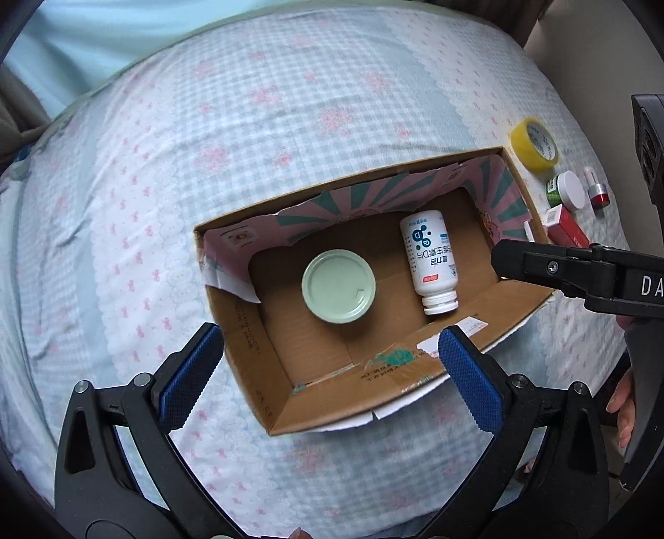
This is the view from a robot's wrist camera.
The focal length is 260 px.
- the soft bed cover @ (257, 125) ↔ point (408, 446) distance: 460 mm
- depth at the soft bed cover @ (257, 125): 301 mm
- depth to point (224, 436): 231 mm
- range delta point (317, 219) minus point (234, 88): -71 mm
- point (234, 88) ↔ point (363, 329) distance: 385 mm
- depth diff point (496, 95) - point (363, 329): 79 mm
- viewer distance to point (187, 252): 268 mm
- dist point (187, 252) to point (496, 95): 583 mm
